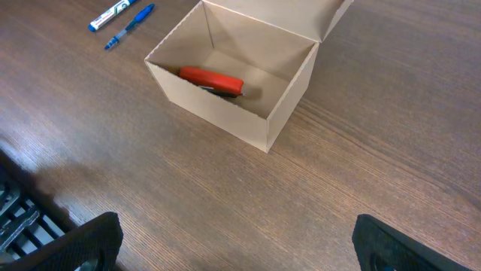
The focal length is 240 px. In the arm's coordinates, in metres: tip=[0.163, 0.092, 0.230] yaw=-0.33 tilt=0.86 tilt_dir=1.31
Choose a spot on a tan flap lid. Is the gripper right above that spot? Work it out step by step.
Tan flap lid: at (304, 17)
Spot straight below the gripper: (254, 240)
Gap right in the picture ~ 0.080 m
Gap up in the picture ~ 0.283 m
Picture right, in the arm's axes = (cos(yaw), sin(yaw)) = (cos(-0.33), sin(-0.33)) = (0.946, -0.324)
Picture up, in the arm's axes = (-sin(yaw), cos(yaw)) = (0.324, 0.946)
Move = gap right * picture right + gap up * picture up = 0.080 * (0.946, -0.324) + 0.283 * (0.324, 0.946) = (0.167, 0.242) m
Target = tip + move = (0.163, 0.092) + (0.167, 0.242) = (0.330, 0.334) m
Distance to move = sqrt(0.167**2 + 0.242**2) = 0.294 m
Lined up (within 0.02 m)? 0.294 >= 0.02, so no
